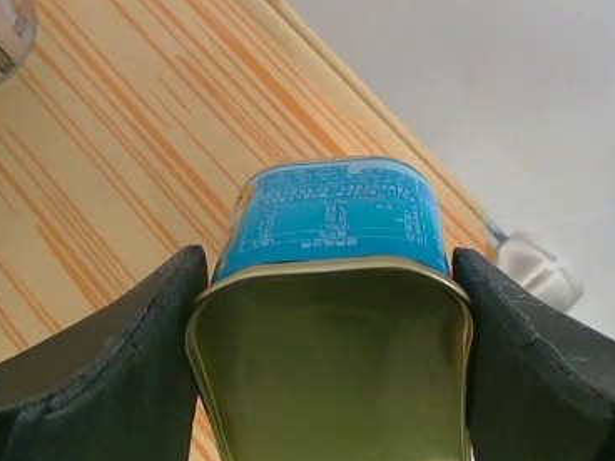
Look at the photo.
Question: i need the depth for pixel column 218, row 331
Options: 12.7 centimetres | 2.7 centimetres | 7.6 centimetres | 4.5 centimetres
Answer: 12.7 centimetres

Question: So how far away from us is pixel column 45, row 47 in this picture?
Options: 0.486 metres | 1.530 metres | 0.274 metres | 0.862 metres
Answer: 0.274 metres

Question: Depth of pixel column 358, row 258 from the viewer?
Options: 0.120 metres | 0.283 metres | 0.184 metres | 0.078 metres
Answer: 0.120 metres

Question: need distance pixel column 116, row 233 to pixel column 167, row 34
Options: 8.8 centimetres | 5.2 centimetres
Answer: 8.8 centimetres

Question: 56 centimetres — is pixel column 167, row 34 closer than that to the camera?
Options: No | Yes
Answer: Yes

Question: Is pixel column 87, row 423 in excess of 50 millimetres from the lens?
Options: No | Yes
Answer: Yes

